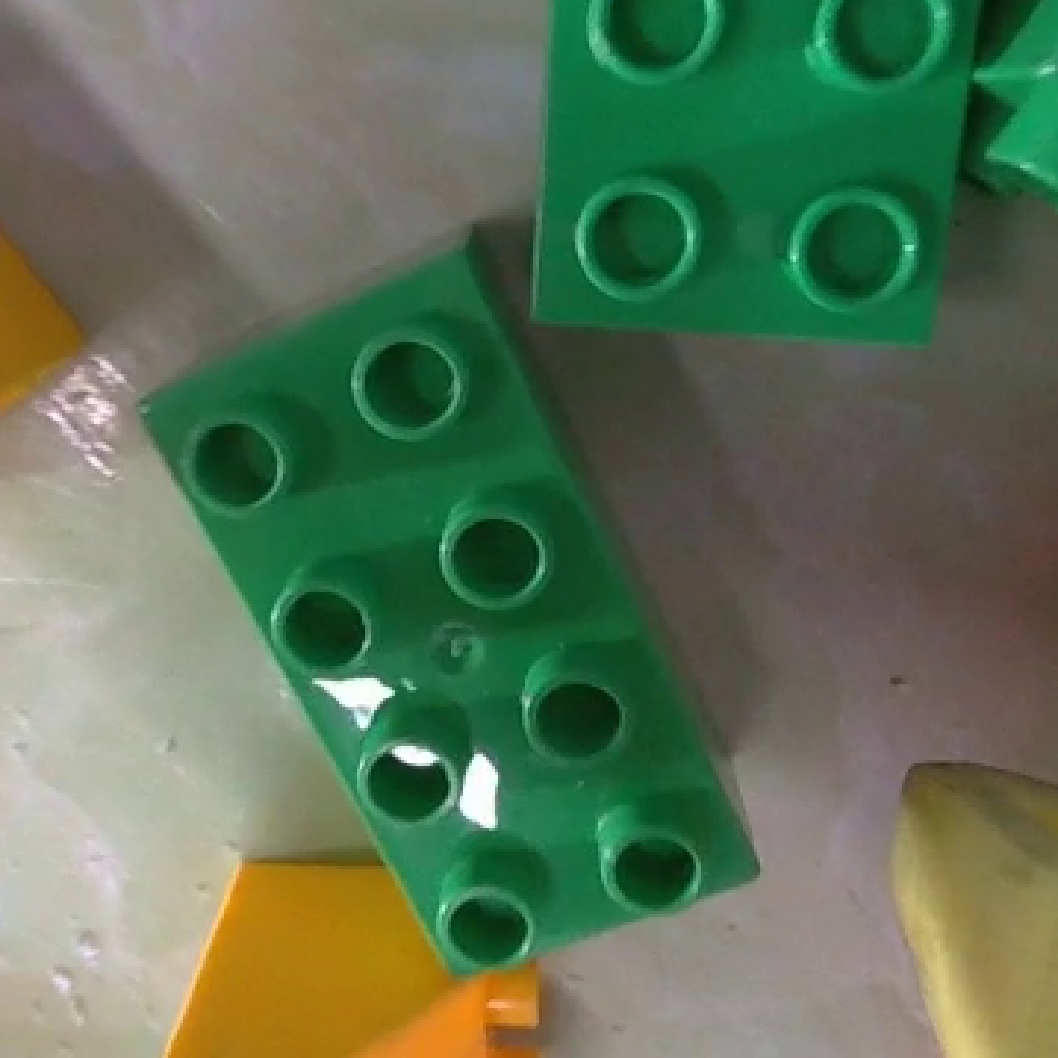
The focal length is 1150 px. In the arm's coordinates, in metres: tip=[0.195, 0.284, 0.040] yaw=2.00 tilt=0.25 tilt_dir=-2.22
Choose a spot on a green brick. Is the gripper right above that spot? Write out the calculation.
Green brick: pixel (452, 691)
Where the gripper would land: (446, 779)
Offset right in the picture ≈ 0.001 m
Offset up in the picture ≈ 0.007 m
Picture right, in the arm's axes = (cos(yaw), sin(yaw)) = (cos(2.00), sin(2.00)) = (-0.416, 0.909)
Picture up, in the arm's axes = (-sin(yaw), cos(yaw)) = (-0.909, -0.416)
Move = offset right * picture right + offset up * picture up = 0.001 * (-0.416, 0.909) + 0.007 * (-0.909, -0.416) = (-0.007, -0.002) m
Goal = tip + move = (0.195, 0.284) + (-0.007, -0.002) = (0.188, 0.282) m
Length of the move = sqrt((-0.007)^2 + (-0.002)^2) = 0.007 m
Lined up (within 0.02 m)? 0.007 < 0.02, so yes
